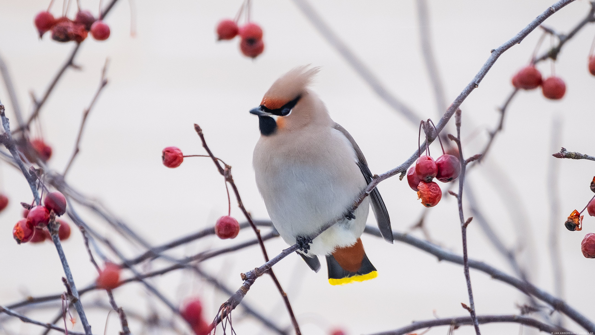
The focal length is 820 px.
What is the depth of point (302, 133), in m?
0.69
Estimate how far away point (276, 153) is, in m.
0.68
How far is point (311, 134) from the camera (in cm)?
68.9
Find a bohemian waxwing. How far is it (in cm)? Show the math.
Position in the image: (314, 179)
Opposite edges: (276, 80), (353, 281)
Apparent span = √((353 − 276)² + (281 − 80)²) = 215 px
Actual span ≈ 17.8 cm
Distance from the camera = focal length × actual span ÷ apparent span = 820 × 17.8 ÷ 215 = 67.9 cm
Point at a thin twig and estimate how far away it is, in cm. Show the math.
Position in the image: (84, 117)
Opposite edges: (64, 175), (108, 61)
Apparent span = √((108 − 64)² + (175 − 61)²) = 122 px
Actual span ≈ 8.6 cm
Distance from the camera = focal length × actual span ÷ apparent span = 820 × 8.6 ÷ 122 = 57.8 cm
